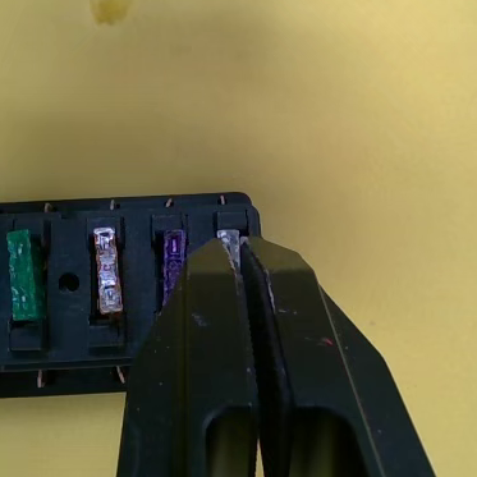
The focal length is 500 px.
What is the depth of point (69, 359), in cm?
12.0
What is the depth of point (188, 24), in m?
0.163
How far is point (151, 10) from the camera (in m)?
0.164
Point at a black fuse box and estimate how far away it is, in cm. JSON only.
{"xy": [77, 351], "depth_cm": 12.0}
